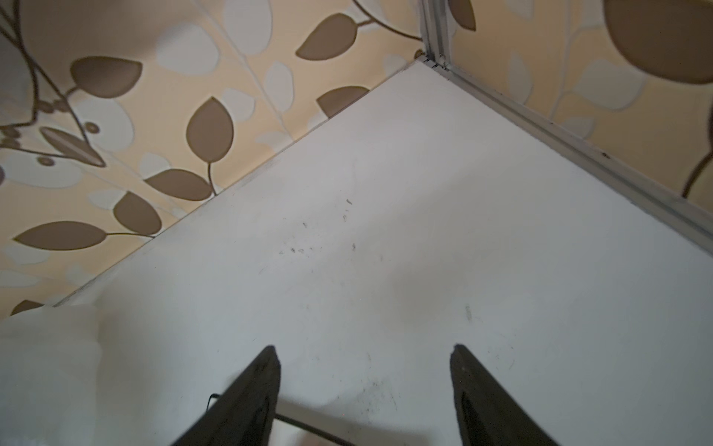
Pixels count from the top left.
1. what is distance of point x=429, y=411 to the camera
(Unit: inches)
7.9
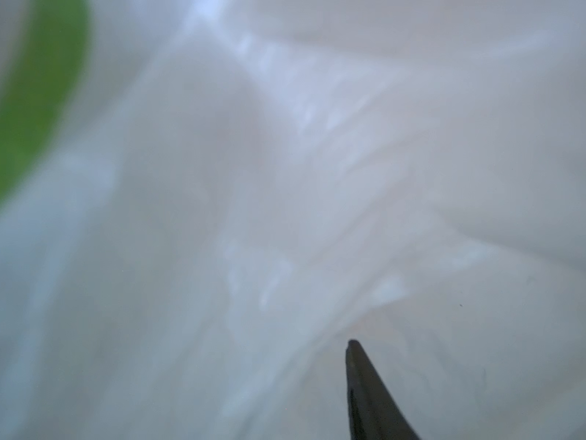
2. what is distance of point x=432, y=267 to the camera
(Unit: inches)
6.5
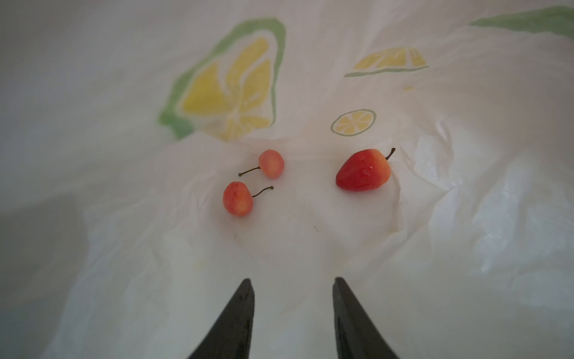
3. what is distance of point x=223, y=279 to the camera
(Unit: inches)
9.0
